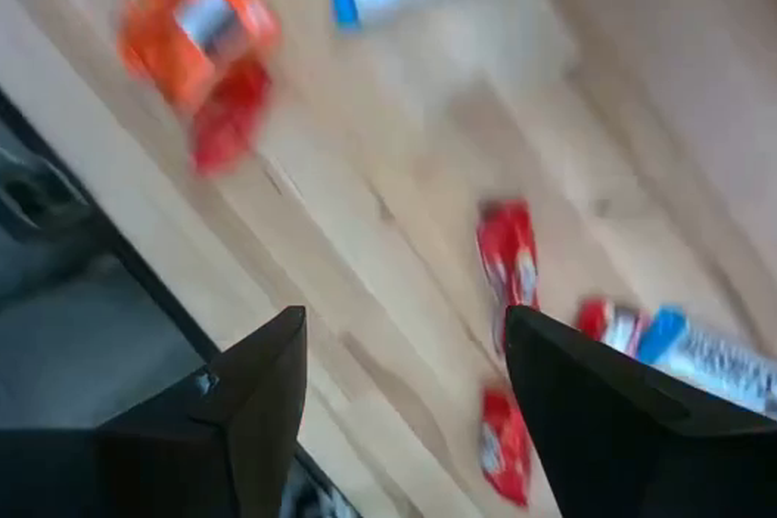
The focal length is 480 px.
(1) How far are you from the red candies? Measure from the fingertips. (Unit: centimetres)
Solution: 16.9 cm, roughly.
